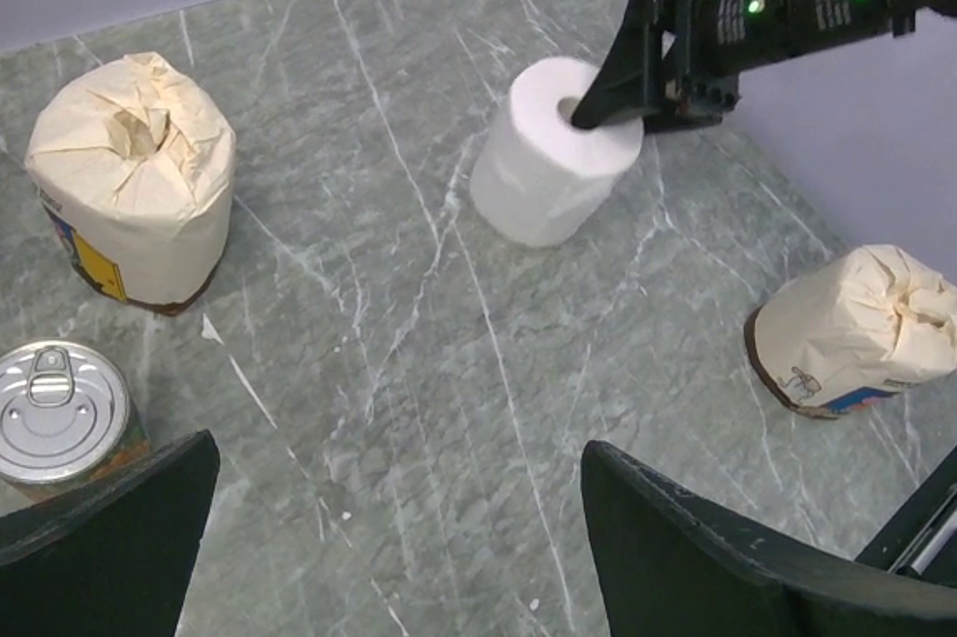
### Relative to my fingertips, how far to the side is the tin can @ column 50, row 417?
6.8in left.

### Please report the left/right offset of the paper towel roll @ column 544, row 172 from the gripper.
3.7in right.

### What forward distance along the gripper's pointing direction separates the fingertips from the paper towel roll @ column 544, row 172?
~13.7in.

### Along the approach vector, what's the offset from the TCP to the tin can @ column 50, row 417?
~3.9in.

